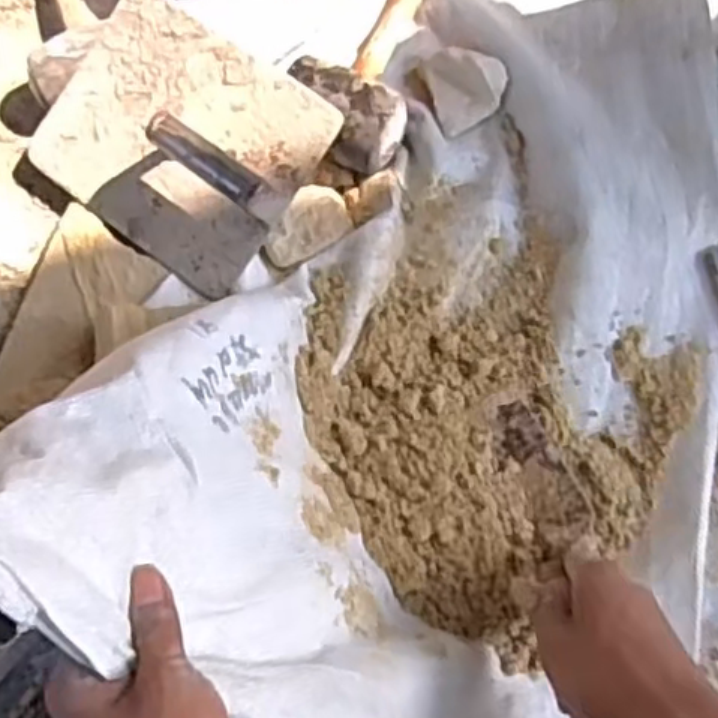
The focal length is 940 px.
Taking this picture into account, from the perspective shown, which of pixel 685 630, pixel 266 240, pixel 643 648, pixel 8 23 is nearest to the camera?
pixel 643 648

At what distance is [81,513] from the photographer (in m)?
0.409

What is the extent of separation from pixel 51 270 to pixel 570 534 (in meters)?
0.418

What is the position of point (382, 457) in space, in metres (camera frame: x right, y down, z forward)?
(0.015, 0.065, 0.640)

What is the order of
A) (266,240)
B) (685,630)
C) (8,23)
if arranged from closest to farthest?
(685,630) < (266,240) < (8,23)

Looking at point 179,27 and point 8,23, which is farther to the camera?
point 8,23

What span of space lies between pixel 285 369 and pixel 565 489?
0.666 ft

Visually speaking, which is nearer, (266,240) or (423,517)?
(423,517)

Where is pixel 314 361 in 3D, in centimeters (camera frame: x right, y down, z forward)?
(-3.3, 0.1, 67.4)

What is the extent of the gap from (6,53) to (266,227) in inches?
12.30

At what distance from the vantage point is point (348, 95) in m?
0.695

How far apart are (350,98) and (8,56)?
1.042 ft

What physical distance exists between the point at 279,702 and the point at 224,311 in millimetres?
251

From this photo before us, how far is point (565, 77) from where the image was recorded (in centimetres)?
74.8

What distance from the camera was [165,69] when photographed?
69.6cm

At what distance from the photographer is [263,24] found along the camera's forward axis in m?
0.748

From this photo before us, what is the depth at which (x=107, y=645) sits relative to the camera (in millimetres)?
392

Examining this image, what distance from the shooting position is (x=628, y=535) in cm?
65.4

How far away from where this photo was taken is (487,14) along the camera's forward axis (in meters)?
0.759

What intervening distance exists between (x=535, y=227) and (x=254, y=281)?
8.71 inches

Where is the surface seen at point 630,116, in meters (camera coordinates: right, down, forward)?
(0.215, -0.194, 0.743)

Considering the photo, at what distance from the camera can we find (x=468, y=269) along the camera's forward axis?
0.717m

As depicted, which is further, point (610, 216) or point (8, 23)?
point (8, 23)
